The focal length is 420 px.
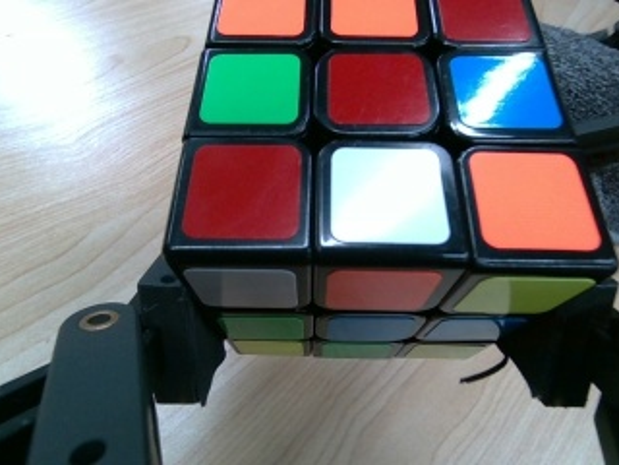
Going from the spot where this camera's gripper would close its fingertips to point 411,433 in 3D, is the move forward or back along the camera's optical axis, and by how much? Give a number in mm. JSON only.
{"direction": "forward", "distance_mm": 27}

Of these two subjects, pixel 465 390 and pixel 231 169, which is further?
pixel 465 390

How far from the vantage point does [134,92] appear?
21.2cm

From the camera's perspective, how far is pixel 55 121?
0.631 feet

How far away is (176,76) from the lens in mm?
224

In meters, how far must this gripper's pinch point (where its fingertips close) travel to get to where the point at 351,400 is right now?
0.06

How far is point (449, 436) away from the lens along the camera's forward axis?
142 millimetres

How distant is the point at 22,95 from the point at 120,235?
0.10 metres

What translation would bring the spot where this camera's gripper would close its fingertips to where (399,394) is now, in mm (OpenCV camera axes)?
(22, 49, 34)

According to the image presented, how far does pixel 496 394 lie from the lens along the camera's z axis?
0.15m

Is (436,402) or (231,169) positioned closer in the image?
(231,169)

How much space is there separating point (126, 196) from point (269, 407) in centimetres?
10.3

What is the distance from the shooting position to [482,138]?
0.201 feet

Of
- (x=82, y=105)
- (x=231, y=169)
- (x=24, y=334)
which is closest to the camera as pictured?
(x=231, y=169)

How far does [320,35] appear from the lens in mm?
66

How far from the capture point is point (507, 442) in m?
0.14

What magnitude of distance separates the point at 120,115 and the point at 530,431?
0.716ft

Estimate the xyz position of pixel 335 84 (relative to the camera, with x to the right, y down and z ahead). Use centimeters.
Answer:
(0.4, -2.2, 6.3)

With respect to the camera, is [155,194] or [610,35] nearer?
[155,194]

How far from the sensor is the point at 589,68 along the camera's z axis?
0.672 feet

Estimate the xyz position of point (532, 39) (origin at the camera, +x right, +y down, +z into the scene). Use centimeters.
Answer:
(3.8, -3.2, 7.0)

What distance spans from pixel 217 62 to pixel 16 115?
17.7 centimetres

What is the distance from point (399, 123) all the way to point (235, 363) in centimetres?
10.9

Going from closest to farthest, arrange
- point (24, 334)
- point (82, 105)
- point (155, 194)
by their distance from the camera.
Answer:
1. point (24, 334)
2. point (155, 194)
3. point (82, 105)

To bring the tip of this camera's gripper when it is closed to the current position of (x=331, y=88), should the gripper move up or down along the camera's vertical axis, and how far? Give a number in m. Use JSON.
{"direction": "up", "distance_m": 0.029}

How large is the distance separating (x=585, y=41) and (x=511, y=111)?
0.674ft

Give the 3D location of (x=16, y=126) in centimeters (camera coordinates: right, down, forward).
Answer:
(-13.1, -4.7, 18.7)
